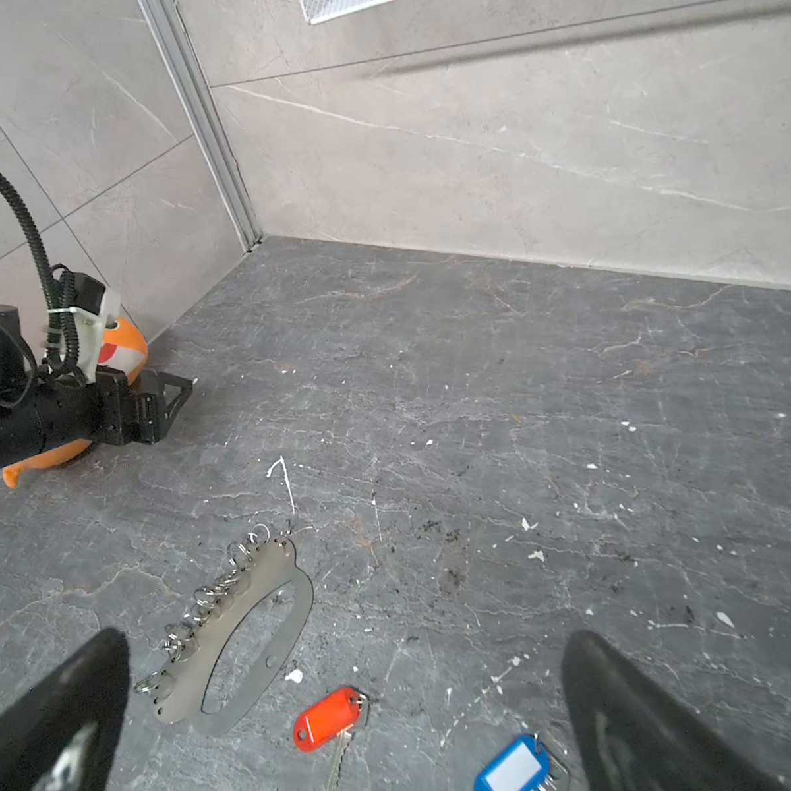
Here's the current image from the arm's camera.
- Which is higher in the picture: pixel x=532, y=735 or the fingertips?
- the fingertips
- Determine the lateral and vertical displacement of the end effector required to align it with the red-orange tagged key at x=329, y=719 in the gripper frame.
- left: 1.0 cm, then down: 22.8 cm
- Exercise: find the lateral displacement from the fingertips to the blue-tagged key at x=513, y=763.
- right: 9.9 cm
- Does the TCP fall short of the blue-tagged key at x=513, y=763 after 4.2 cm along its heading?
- yes
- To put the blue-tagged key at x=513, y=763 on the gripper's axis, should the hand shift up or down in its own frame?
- down
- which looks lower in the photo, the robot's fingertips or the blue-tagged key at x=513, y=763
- the blue-tagged key at x=513, y=763
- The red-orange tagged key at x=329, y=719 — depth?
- 29.8 cm
